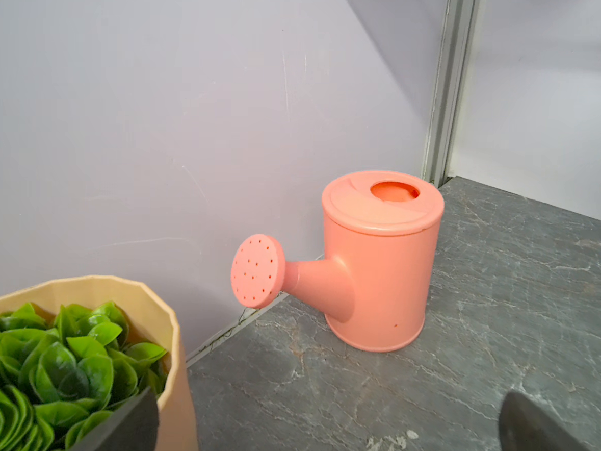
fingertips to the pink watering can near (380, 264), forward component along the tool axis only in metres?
Around 0.147 metres forward.
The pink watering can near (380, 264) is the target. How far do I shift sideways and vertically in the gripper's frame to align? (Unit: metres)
Move the gripper 0.046 metres right and 0.050 metres down.
